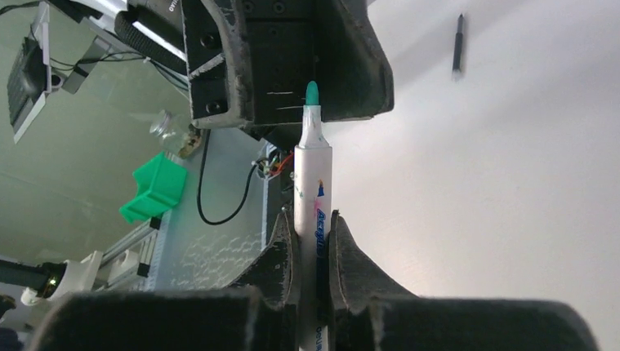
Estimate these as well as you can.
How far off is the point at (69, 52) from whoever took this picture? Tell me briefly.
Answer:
Roughly 80.9cm from the viewpoint.
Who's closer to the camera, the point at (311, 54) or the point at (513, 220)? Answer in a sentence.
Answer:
The point at (311, 54) is in front.
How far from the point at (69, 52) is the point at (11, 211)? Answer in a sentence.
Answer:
The distance is about 122.2cm.
